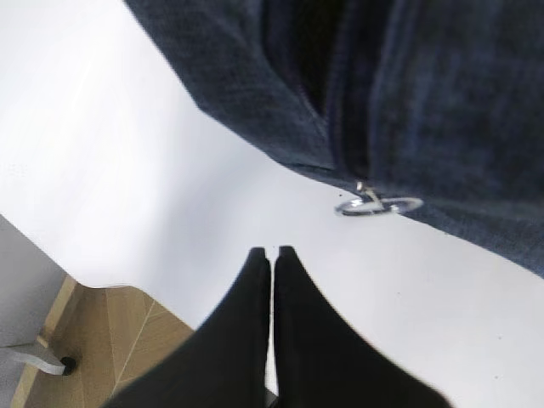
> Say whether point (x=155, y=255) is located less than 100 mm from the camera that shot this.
no
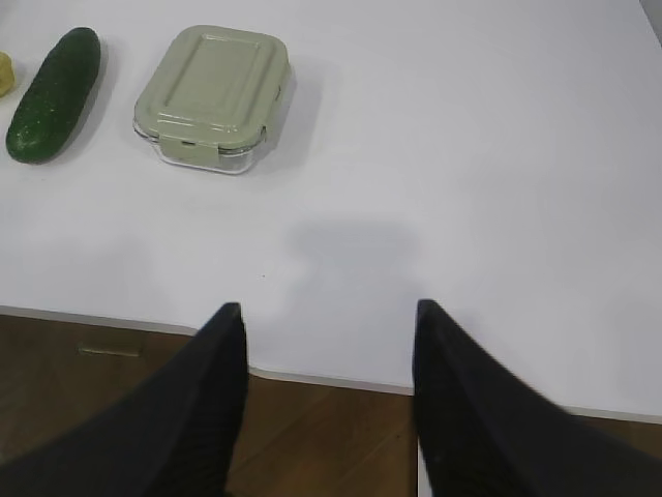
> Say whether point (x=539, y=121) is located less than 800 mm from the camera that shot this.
yes
